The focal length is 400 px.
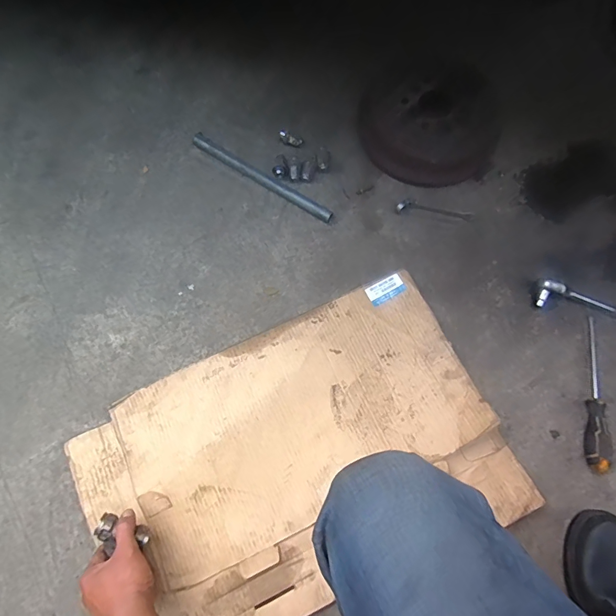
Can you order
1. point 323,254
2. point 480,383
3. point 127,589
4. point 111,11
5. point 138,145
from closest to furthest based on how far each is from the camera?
1. point 127,589
2. point 480,383
3. point 323,254
4. point 138,145
5. point 111,11

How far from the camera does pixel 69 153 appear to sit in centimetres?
80.6

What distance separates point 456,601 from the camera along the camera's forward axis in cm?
27.1

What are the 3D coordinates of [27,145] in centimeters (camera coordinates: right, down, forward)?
(-57.1, -33.0, 81.5)

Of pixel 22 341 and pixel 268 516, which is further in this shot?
pixel 22 341

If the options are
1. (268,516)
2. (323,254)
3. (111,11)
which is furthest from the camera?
(111,11)

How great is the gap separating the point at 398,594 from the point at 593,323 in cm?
62.1

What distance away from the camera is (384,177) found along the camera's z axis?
0.795m

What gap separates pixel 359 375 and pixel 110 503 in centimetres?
42.4

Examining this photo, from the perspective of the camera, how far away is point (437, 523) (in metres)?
0.302

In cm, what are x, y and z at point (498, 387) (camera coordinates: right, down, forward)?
(31.6, 13.2, 66.3)

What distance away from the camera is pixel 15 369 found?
0.679m

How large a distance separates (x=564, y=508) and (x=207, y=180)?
0.822 m

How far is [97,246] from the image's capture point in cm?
74.3

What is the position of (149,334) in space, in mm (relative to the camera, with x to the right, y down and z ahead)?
(-275, 47, 694)

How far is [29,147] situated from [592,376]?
1.143 m

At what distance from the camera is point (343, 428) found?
0.634m

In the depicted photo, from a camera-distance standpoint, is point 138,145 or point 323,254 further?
point 138,145

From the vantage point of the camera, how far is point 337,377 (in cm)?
65.4

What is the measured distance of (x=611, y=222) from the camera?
30.15 inches

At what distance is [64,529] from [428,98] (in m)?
0.962

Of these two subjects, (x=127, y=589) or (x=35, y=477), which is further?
(x=35, y=477)

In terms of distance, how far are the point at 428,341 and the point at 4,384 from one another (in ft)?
2.338
